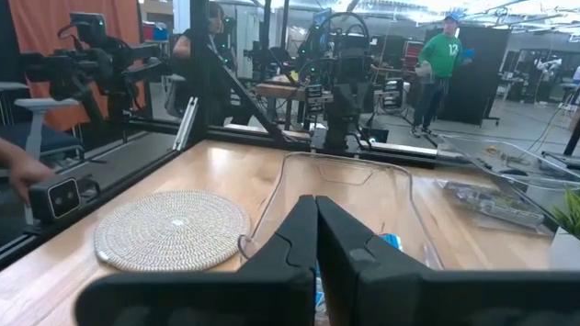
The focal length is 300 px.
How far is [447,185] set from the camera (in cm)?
61.5

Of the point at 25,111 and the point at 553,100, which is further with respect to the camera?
the point at 553,100

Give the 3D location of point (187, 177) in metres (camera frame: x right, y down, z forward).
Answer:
(-0.199, 0.029, 0.575)

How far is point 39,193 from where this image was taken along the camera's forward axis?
37.5cm

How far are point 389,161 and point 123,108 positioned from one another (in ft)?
2.398

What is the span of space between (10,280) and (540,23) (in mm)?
5748

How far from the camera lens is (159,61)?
808 millimetres

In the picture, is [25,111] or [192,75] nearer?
[192,75]

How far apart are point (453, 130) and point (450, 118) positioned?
21.29 inches

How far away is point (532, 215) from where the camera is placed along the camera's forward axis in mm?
486

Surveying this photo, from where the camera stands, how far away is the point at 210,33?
734mm

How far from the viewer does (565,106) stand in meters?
4.238

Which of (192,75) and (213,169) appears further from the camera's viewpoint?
(192,75)

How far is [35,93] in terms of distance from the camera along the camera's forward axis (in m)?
2.086

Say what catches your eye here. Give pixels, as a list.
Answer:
- person (445, 61)

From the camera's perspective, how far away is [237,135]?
0.800 metres

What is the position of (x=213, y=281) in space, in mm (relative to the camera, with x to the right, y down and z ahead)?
(-9, 14, 34)

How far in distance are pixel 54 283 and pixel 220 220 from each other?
195mm
